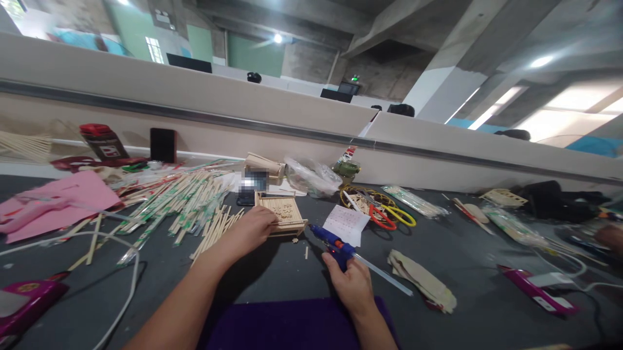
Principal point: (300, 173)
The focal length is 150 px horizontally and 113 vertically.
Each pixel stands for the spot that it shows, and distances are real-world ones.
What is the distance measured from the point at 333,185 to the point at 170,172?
585 millimetres

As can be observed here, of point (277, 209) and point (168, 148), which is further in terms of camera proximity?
point (168, 148)

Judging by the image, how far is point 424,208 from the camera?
623 mm

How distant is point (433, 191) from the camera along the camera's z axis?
2.858 ft

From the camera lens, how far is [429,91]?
181.8 cm

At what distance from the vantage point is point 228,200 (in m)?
0.479

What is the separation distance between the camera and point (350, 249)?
0.254 m

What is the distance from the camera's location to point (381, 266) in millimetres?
366

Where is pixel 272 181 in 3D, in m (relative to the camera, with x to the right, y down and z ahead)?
(-0.107, 0.039, 0.591)

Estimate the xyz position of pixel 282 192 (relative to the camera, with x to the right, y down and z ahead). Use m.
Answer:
(-0.065, 0.089, 0.555)

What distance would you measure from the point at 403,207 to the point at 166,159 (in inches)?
37.73

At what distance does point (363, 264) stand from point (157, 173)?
0.692 meters

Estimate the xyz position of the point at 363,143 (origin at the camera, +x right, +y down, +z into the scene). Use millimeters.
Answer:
(229, -145, 564)

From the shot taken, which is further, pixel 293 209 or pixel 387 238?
pixel 387 238

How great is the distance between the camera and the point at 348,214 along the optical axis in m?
0.460

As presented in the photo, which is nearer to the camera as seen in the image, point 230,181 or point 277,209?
point 277,209

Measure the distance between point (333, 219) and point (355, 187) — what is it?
8.81 inches

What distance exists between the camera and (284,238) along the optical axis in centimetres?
38.6

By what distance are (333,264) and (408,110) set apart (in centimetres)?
131.1

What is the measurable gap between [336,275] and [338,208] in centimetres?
23.0

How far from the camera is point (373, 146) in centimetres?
57.4

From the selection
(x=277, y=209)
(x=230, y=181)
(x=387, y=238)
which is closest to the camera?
(x=277, y=209)

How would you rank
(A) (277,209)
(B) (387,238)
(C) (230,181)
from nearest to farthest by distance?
(A) (277,209) < (B) (387,238) < (C) (230,181)
